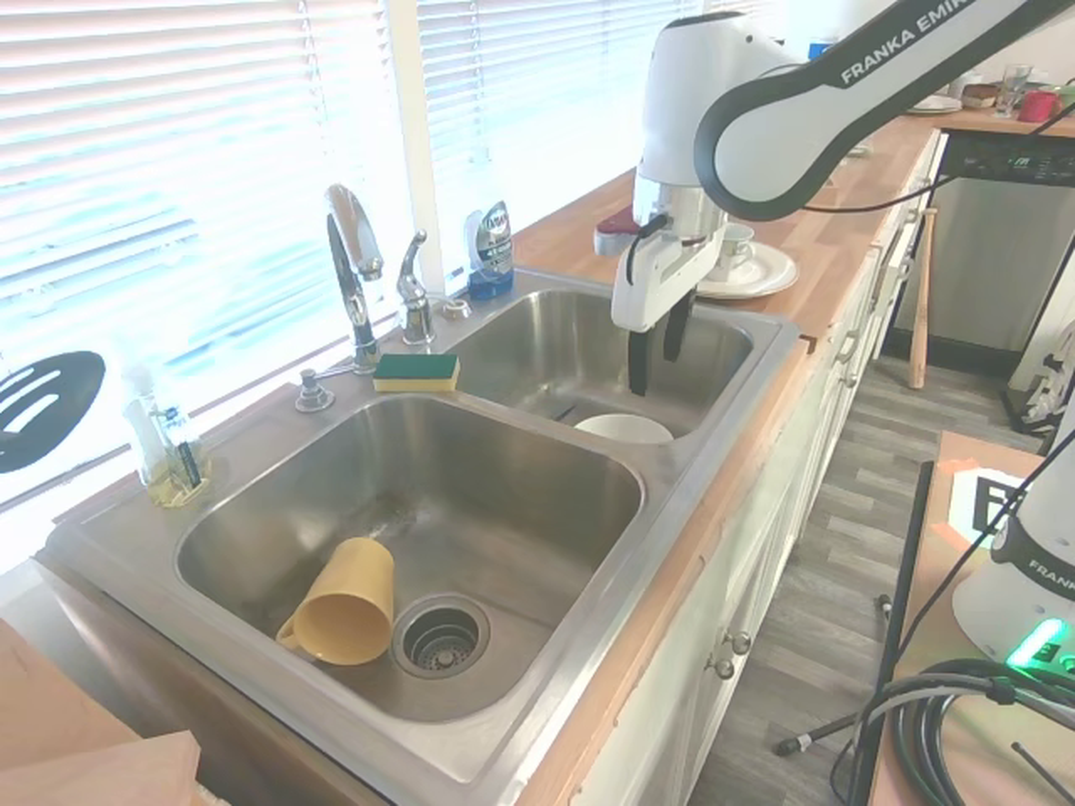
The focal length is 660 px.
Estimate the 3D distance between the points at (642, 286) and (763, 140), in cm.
16.8
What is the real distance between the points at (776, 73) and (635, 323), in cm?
23.5
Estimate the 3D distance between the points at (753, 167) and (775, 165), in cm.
1.5
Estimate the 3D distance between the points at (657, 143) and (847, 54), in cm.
18.2
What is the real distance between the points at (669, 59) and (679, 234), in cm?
14.7
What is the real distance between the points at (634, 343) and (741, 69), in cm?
26.2
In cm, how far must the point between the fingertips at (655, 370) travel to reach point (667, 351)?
4.0
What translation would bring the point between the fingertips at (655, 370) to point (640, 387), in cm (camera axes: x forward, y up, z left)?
-3.8, -2.0, 2.3
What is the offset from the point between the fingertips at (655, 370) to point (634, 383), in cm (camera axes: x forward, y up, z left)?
-3.5, -1.6, 3.0
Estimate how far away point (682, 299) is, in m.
0.739
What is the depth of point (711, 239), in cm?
72.2
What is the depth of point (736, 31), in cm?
54.0
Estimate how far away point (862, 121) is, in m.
0.450
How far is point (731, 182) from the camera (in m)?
0.493
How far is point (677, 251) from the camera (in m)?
0.638
